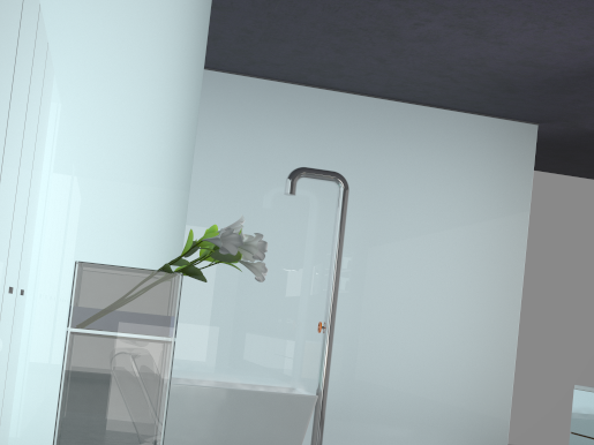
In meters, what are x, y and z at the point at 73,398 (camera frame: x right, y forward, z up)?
(-1.21, 5.62, -0.96)

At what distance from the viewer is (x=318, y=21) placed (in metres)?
8.55

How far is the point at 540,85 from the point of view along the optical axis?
966cm

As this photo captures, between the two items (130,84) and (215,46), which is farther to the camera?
(215,46)

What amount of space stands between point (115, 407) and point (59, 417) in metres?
0.30

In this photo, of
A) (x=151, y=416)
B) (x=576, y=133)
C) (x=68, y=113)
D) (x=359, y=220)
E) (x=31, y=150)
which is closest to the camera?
(x=31, y=150)

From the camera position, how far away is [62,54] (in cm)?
655

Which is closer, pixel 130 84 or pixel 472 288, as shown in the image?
pixel 130 84

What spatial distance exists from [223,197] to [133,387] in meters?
4.99

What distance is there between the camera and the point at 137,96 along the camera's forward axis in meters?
6.61

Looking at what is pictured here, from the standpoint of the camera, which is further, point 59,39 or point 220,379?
point 220,379

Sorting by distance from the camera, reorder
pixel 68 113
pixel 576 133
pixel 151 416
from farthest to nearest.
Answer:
1. pixel 576 133
2. pixel 68 113
3. pixel 151 416

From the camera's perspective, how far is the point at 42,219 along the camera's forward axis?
21.2 ft

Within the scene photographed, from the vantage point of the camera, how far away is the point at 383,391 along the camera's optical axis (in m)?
10.7

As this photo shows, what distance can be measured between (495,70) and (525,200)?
223cm

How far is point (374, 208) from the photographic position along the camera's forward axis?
10.8 metres

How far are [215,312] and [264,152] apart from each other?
1.72m

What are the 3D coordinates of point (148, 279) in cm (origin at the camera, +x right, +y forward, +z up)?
(-82, 575, -32)

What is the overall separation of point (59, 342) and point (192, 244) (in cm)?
119

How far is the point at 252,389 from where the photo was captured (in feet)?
30.6

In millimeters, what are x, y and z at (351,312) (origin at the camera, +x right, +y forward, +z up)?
(568, 10670, -949)

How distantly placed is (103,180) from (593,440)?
133 inches

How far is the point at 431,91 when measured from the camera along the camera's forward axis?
10403 mm
